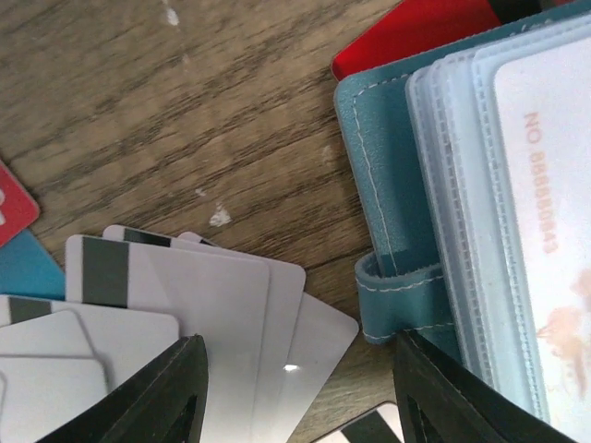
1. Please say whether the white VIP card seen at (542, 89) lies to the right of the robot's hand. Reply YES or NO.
YES.
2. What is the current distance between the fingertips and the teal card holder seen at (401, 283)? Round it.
3 centimetres.
